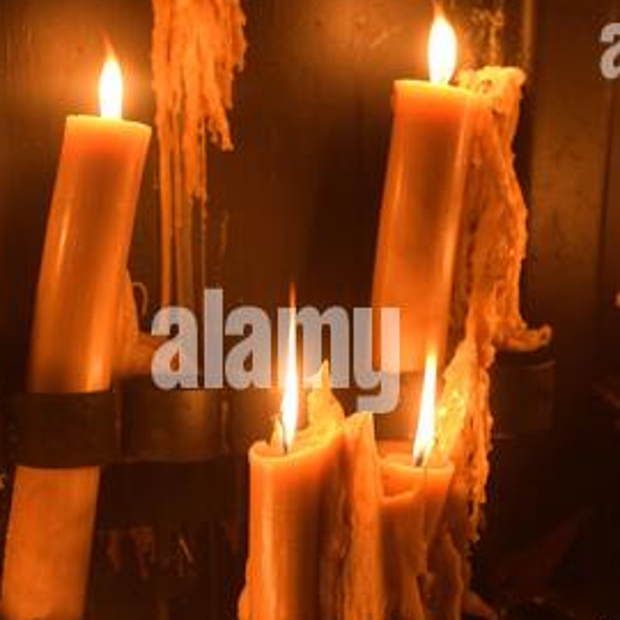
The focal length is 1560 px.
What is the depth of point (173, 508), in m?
0.798
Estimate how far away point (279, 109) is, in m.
0.792
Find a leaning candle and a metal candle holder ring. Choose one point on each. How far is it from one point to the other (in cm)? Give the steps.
Leaning candle: pixel (74, 352), depth ≈ 71.9 cm
Metal candle holder ring: pixel (65, 430), depth ≈ 71.8 cm
Offset in the image plane ≈ 3.6 cm
Depth offset = 71.9 - 71.8 = 0.1 cm
Straight-line distance = √(offset in the image plane² + depth offset²) = √(3.6² + 0.1²) = 3.6 cm
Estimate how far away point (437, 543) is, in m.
0.694
